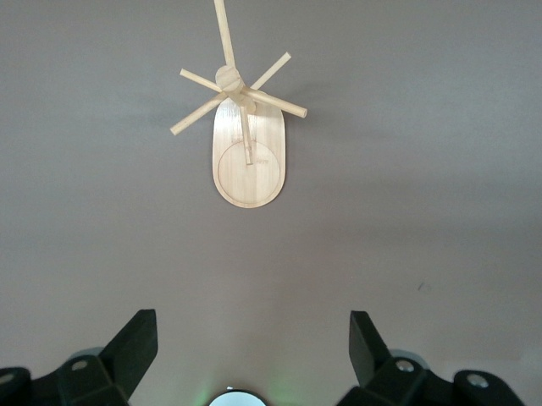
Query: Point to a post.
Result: (229, 79)
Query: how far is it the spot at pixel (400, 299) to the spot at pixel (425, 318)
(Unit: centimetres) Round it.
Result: 7 centimeters
